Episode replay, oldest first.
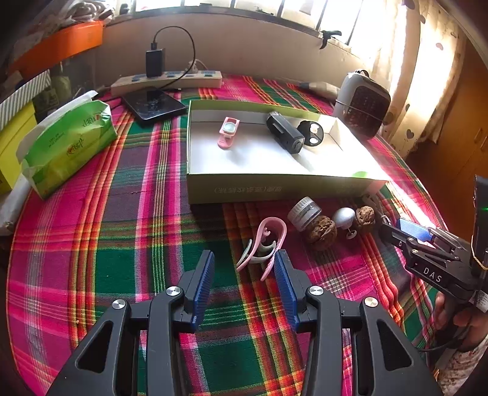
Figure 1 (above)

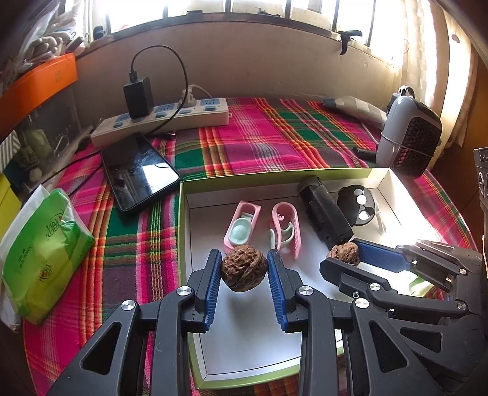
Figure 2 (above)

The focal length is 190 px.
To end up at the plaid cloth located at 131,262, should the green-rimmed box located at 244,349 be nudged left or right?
left

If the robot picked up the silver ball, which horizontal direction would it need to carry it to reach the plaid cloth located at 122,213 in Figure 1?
left

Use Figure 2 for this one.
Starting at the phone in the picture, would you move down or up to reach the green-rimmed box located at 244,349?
down

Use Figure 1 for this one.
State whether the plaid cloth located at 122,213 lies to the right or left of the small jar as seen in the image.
left

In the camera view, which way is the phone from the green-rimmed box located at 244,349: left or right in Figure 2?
left

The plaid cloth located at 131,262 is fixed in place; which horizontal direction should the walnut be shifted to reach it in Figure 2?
left

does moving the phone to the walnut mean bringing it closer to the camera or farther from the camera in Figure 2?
closer

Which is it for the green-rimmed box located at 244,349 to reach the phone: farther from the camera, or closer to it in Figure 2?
farther

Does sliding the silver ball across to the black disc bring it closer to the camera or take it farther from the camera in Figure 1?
farther

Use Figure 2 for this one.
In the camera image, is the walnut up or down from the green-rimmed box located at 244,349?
up

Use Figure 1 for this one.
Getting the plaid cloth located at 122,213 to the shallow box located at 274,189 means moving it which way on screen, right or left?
right

